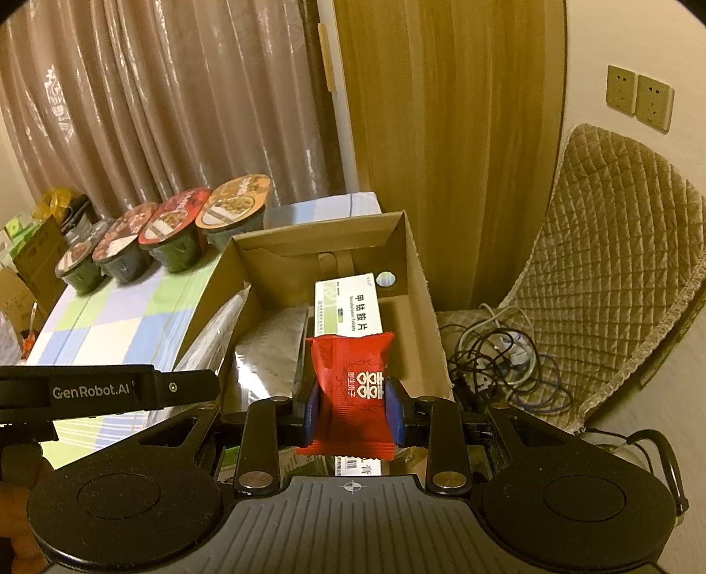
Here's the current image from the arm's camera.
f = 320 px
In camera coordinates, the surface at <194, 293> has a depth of 51.6 centimeters.
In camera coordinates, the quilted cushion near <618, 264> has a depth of 44.3 centimeters.
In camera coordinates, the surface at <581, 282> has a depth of 55.7 centimeters.
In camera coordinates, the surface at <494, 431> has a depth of 7.7 centimeters.
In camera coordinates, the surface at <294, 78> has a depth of 113.0 centimeters.
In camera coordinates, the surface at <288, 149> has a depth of 138.7 centimeters.
